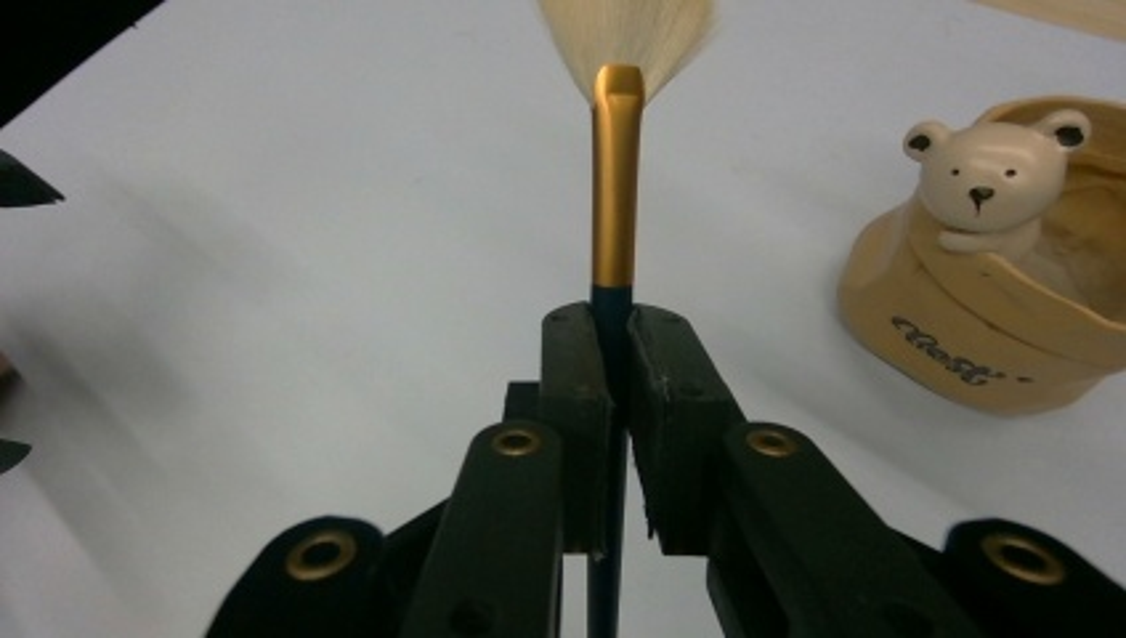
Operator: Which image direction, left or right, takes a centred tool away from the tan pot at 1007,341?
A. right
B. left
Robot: B
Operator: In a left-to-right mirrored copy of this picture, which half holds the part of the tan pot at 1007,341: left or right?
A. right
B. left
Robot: B
